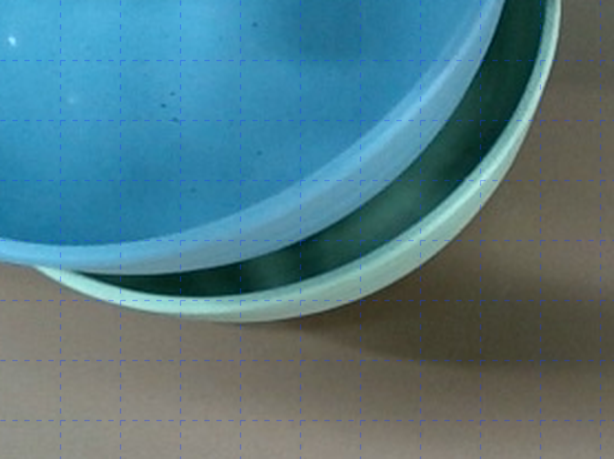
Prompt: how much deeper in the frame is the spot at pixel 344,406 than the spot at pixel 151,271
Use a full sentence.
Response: The camera's distance to the spot at pixel 344,406 is greater than its distance to the spot at pixel 151,271 by 50 mm.

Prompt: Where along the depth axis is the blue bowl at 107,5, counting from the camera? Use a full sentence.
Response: The depth of the blue bowl at 107,5 is 197 mm.

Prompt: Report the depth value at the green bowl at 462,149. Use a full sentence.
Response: The estimated depth of the green bowl at 462,149 from the camera is 187 mm.

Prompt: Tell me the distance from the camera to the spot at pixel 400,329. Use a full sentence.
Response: Measured from the camera, the spot at pixel 400,329 is 203 mm away.

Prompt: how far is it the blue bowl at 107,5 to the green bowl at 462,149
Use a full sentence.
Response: A straight line from the blue bowl at 107,5 to the green bowl at 462,149 would be 83 mm long.

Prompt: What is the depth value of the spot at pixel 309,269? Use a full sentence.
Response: Measured from the camera, the spot at pixel 309,269 is 192 mm away.

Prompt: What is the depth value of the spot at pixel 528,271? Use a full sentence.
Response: The distance between the lens and the spot at pixel 528,271 is 201 mm.

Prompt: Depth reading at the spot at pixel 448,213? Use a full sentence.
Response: Relative to the camera, the spot at pixel 448,213 sits at a depth of 176 mm.

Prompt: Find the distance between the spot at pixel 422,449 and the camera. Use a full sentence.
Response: Measured from the camera, the spot at pixel 422,449 is 192 mm away.

